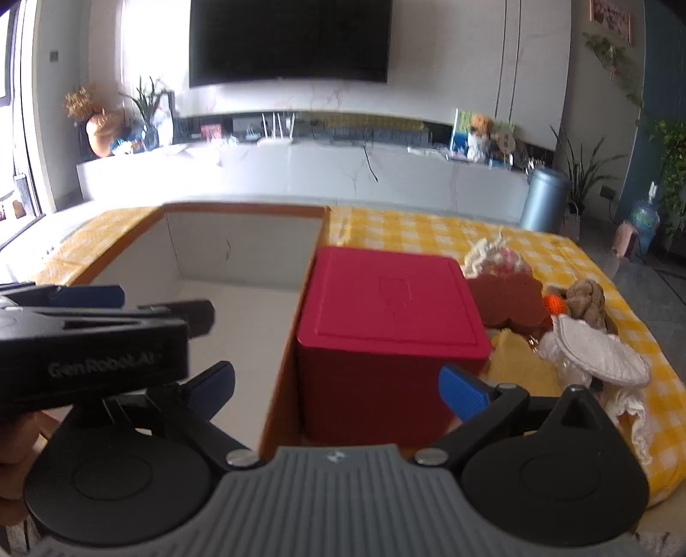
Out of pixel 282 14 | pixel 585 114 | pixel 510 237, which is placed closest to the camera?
pixel 510 237

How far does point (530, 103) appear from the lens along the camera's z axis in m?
1.470

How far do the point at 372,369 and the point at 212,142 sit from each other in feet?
6.198

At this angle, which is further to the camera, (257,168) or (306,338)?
(257,168)

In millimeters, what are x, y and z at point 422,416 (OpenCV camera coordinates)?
(58, 89, 207)

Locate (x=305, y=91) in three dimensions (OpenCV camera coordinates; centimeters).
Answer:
(-18.8, -112.9, 158.3)

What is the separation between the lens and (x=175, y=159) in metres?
1.600

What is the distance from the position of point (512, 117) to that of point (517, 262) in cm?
176.1

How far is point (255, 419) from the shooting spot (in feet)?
0.815

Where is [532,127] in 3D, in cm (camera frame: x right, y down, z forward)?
(121.8, -101.1, 156.5)

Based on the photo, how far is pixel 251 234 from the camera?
0.330 meters

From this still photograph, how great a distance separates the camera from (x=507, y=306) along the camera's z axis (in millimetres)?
334

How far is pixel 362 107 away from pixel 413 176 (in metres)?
0.504

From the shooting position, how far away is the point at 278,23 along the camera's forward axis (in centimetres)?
126.0

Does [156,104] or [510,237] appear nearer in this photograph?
[510,237]

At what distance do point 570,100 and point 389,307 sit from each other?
227.9 cm

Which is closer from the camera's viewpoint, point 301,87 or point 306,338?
point 306,338

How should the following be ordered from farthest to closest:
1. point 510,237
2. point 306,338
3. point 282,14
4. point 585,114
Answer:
point 585,114
point 282,14
point 510,237
point 306,338

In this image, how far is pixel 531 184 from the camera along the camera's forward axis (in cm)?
150.0

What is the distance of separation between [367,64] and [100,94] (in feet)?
6.011

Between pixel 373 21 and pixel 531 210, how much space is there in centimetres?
133.5

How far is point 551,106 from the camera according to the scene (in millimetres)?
1451

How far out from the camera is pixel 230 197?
173.4 centimetres
